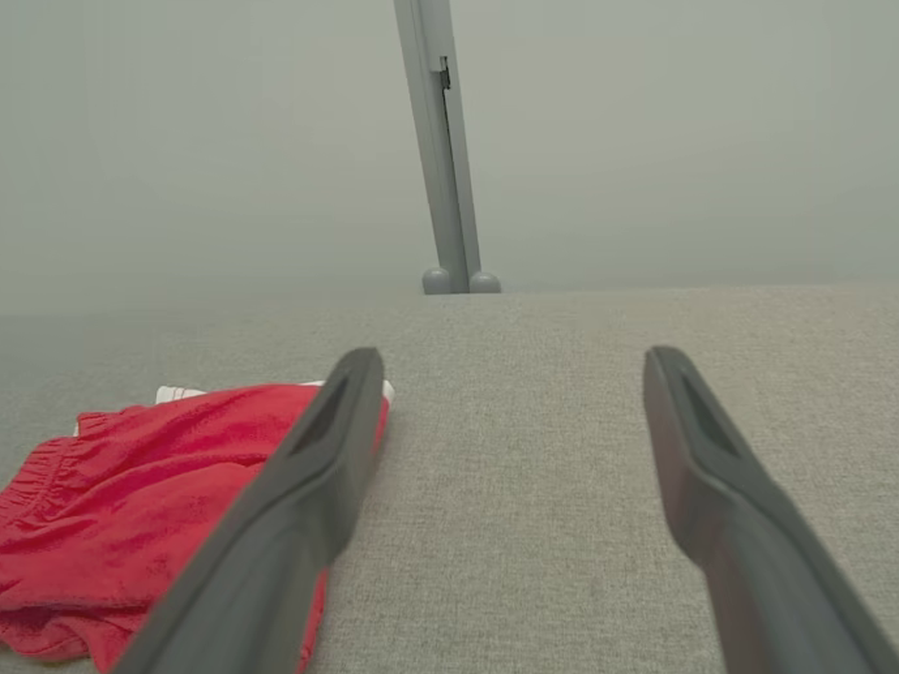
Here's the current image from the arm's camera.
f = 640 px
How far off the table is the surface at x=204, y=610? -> Relative to the table, the height of the surface at x=204, y=610 is 16.7 cm.
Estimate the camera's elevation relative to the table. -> The lens's height over the table is 21.8 cm.
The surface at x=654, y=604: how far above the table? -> The surface at x=654, y=604 is 0.0 cm above the table.
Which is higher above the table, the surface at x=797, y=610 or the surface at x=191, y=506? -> The one that's higher is the surface at x=797, y=610.
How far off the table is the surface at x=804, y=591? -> Relative to the table, the height of the surface at x=804, y=591 is 16.1 cm.
